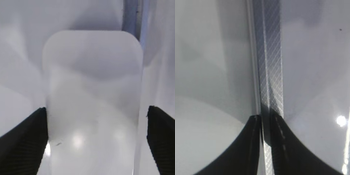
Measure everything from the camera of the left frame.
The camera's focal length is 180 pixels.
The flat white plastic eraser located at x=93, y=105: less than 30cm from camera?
Yes.
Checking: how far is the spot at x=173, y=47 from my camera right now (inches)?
Approx. 5.8in.
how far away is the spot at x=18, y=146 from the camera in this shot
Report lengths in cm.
Approx. 8.1cm.
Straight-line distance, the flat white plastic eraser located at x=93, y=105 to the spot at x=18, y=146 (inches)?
Approx. 2.0in.
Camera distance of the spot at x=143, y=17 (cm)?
Approx. 13.4cm.
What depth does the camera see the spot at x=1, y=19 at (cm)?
Approx. 13.0cm.
